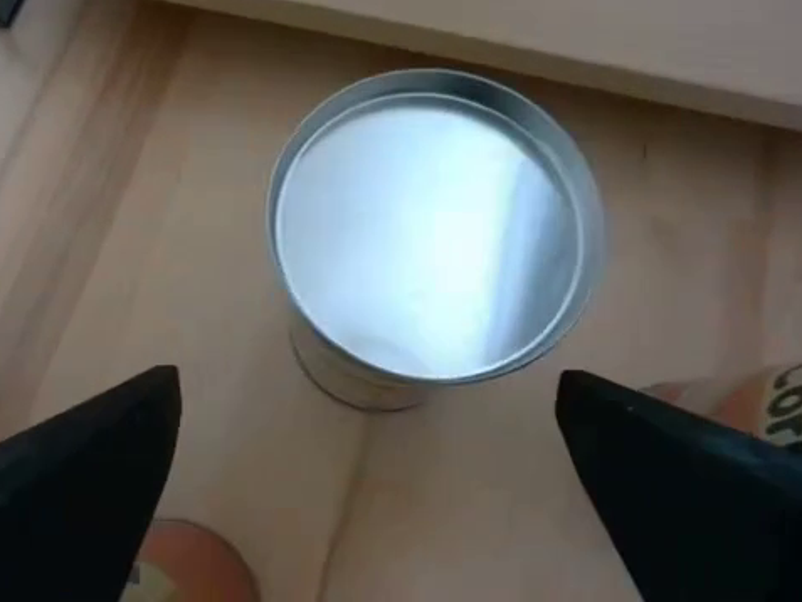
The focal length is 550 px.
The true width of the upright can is 70 mm.
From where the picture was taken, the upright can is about 113 mm away.
